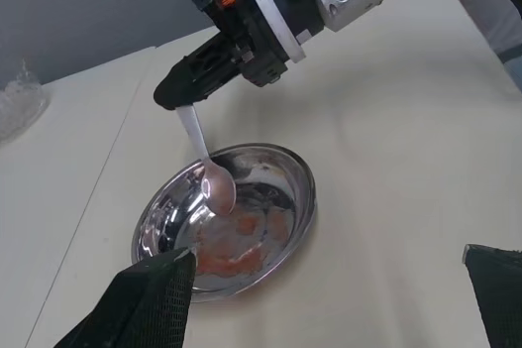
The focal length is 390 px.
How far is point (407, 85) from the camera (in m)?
0.338
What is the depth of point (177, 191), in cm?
31.1
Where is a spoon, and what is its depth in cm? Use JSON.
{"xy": [209, 162], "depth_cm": 31.0}
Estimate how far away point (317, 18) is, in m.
0.264
